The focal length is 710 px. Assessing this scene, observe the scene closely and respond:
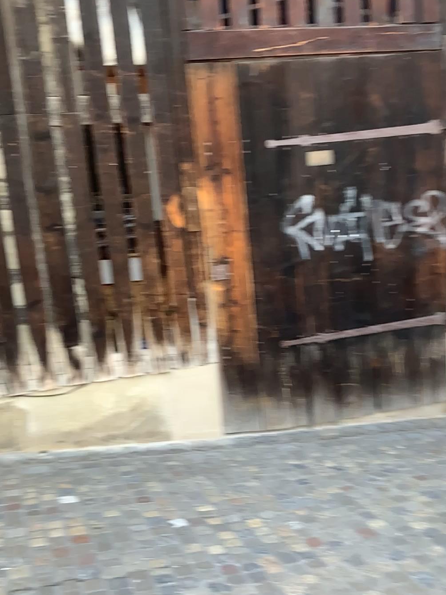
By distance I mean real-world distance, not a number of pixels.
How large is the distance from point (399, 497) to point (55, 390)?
2.30 metres

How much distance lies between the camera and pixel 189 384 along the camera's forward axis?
16.2 feet

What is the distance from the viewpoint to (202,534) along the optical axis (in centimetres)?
351

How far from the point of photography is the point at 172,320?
484 cm

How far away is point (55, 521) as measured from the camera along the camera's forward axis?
366 cm

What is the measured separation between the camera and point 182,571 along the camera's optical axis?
3.13 m

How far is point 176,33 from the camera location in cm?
464

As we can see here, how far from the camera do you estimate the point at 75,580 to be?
304cm

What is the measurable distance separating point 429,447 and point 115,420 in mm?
2153

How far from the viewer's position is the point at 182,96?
185 inches

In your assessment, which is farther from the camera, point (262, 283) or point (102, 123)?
point (262, 283)

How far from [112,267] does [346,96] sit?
1.97 meters

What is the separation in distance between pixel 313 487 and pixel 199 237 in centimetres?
181

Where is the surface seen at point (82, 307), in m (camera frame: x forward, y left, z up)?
(4.70, 0.92, -0.07)

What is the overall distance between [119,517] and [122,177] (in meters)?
2.15

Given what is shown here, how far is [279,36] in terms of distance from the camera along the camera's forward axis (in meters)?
4.80

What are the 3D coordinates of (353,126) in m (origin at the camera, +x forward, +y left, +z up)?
(4.97, -0.90, 1.18)

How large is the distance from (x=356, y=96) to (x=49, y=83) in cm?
204

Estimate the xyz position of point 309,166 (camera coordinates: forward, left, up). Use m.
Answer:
(4.94, -0.60, 0.90)
